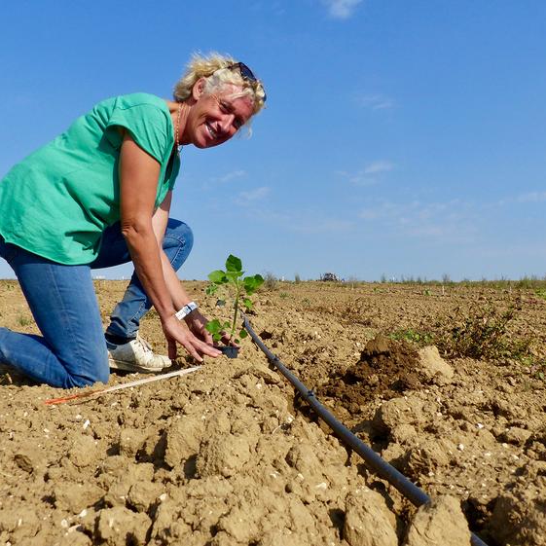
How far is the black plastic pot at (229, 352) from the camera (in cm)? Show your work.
Opposite edges: (216, 348), (239, 348)
Actual size ≈ 13.2 cm
Size in pixels = 239 - 216 = 23 px
Focal length ≈ 560 px
Distance from the camera = focal length * actual size / size in pixels = 560 * 13.2 / 23 = 321.4 cm
